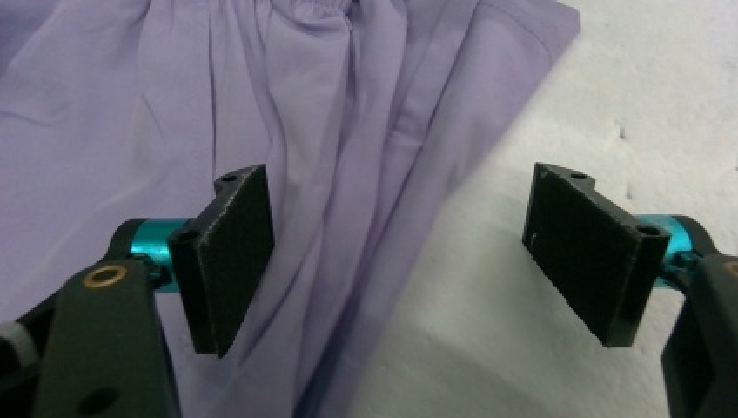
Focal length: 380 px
<question>How far back from the lens is the point at (107, 114)? Report lengths in centimeters. Leave out the unit.</question>
<answer>12.3</answer>
<question>What depth would a depth sensor at the camera report for the point at (288, 147)? Report lengths in centimeters. Leave out the unit.</question>
<answer>8.7</answer>
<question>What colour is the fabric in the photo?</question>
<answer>Light purple</answer>
<question>I want the one farther from the camera, the point at (375, 242) or the point at (44, 101).</question>
<answer>point at (44, 101)</answer>
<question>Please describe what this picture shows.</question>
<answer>Two black gripper fingers are positioned above a gathered piece of purple fabric lying on a white surface.</answer>
<question>How far is the point at (288, 147) from the point at (107, 114)? Report lengths in centimeters. Leave out the unit.</question>
<answer>7.9</answer>
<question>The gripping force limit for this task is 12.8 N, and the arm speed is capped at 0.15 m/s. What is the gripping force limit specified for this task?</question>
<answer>The gripping force limit is 12.8 N.</answer>
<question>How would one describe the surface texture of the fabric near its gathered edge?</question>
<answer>Creased with folds</answer>
